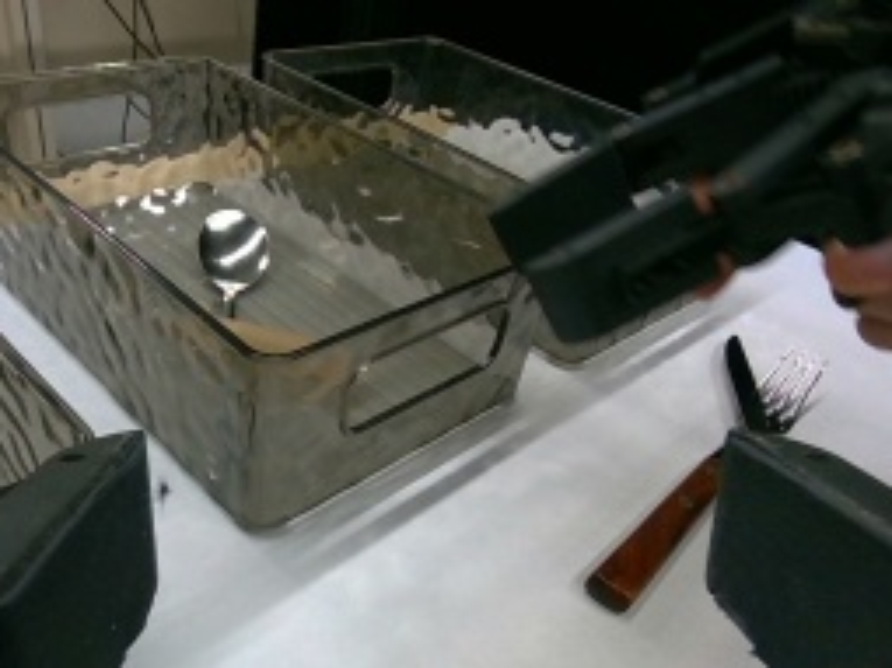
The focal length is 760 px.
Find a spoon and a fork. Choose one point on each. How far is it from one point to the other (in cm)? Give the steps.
Spoon: at (232, 236), depth ≈ 37.3 cm
Fork: at (774, 403), depth ≈ 36.8 cm
Difference in the image plane ≈ 27.7 cm
Depth difference = 37.3 − 36.8 = 0.5 cm
Straight-line distance = √(difference in the image plane² + depth difference²) = √(27.7² + 0.5²) = 27.7 cm
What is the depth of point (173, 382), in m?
0.260
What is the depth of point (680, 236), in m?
0.174
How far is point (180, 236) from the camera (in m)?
0.418
